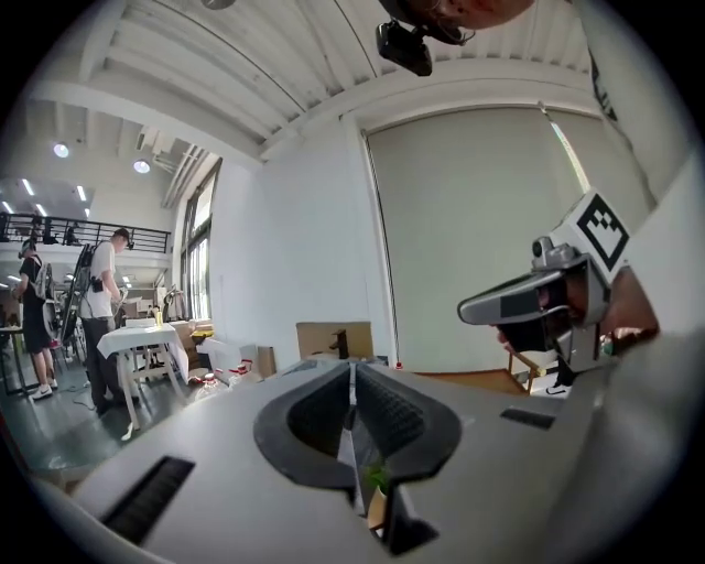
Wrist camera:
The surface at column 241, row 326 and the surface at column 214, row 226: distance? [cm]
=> Around 166.9 centimetres.
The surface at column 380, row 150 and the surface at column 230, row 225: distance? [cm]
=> Around 190.6 centimetres.
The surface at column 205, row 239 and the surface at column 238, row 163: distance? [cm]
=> Around 255.1 centimetres.
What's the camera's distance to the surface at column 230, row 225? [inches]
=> That's 69.3 inches.
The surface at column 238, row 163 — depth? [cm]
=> 135.0 centimetres, roughly.
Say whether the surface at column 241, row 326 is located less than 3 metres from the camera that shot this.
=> Yes
